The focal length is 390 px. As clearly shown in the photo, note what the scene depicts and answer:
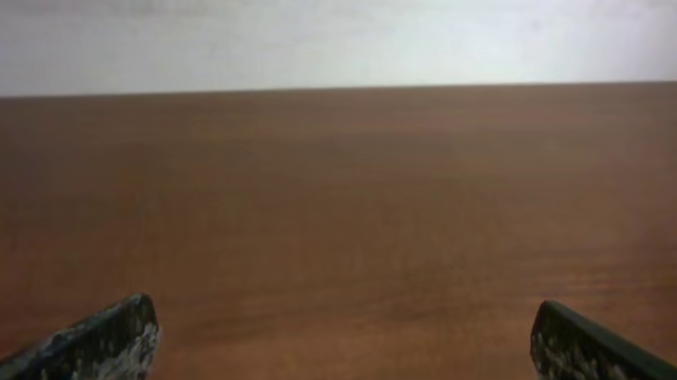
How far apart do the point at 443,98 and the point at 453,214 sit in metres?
0.276

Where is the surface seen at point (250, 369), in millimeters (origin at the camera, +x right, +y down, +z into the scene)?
(-57, 116, 257)

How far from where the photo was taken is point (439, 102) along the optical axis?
59.0cm

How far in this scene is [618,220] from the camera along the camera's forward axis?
37.8cm

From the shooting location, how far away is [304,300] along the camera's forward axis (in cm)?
30.1

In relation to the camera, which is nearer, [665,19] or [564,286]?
[564,286]

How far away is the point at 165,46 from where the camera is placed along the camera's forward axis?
0.561 meters

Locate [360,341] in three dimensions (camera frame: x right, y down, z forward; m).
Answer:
(0.015, 0.105, 0.274)

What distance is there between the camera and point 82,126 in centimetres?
51.3

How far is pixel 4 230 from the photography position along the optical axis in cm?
35.8

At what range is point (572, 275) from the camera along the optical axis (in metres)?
0.322

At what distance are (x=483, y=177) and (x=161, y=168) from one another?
1.172ft

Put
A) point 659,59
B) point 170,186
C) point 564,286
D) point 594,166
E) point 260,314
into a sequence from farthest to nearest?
point 659,59 → point 594,166 → point 170,186 → point 564,286 → point 260,314

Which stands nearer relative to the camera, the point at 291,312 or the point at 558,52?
the point at 291,312

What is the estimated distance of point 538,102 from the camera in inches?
23.49

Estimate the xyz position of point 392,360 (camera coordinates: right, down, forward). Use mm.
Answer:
(37, 113, 263)

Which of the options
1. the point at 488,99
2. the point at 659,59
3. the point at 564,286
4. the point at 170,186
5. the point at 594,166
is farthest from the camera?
the point at 659,59

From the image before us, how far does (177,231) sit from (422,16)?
1.481 feet

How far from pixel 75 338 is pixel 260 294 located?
23.9 centimetres

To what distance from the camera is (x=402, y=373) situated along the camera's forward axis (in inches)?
10.07

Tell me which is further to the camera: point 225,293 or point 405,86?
point 405,86

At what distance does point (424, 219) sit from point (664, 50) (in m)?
0.606

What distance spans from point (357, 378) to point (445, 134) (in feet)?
1.130
